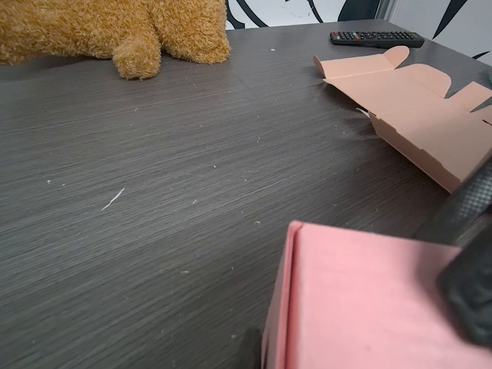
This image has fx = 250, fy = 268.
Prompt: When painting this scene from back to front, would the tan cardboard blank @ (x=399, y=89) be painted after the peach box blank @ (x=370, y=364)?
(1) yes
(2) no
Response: (2)

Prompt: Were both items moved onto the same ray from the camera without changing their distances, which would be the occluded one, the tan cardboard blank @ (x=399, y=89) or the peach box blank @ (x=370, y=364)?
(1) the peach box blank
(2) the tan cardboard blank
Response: (2)

